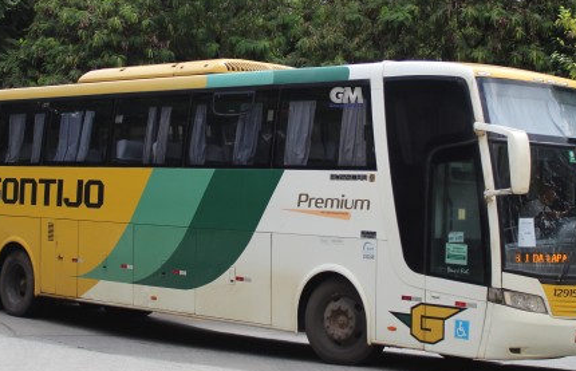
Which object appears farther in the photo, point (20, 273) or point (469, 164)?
point (20, 273)

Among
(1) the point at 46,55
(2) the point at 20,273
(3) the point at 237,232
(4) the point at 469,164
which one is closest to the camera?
(4) the point at 469,164

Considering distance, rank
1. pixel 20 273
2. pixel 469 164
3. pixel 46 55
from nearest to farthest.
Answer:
pixel 469 164 < pixel 20 273 < pixel 46 55

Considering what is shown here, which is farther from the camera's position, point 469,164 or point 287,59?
point 287,59

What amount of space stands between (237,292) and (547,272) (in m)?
4.44

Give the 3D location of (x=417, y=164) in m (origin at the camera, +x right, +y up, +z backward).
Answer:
(1.50, 0.25, -12.01)

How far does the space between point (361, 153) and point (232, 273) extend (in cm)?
273

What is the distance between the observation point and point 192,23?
2528 cm

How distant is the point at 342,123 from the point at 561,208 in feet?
9.40

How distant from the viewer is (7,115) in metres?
18.0

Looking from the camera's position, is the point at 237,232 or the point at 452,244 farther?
the point at 237,232

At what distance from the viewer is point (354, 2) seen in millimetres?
25776

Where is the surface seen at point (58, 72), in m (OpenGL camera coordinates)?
(-5.63, 2.76, -25.40)

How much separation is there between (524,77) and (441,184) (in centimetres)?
163

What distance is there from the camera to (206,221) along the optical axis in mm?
14413

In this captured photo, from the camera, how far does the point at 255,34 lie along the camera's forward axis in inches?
1033

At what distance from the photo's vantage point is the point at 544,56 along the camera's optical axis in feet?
74.9

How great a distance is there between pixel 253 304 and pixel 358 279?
6.20 ft

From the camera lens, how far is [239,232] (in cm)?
1400

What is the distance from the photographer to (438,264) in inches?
464

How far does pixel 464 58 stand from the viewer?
907 inches

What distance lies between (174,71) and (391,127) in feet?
14.7

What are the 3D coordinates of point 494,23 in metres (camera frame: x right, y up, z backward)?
(4.55, 3.56, -22.77)
